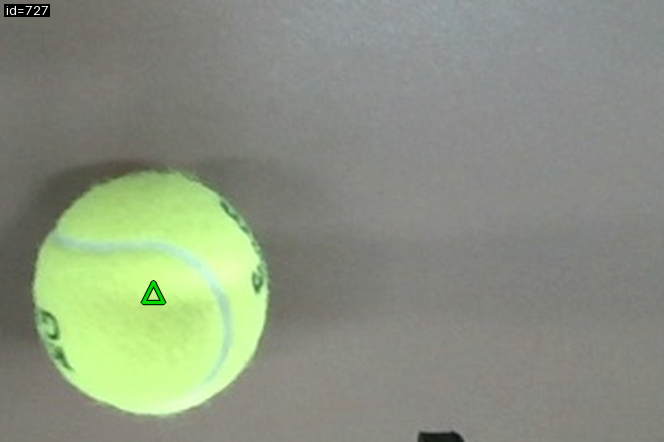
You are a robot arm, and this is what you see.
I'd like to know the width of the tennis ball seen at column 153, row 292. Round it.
About 7 centimeters
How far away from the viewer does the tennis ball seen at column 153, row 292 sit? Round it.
About 22 centimeters
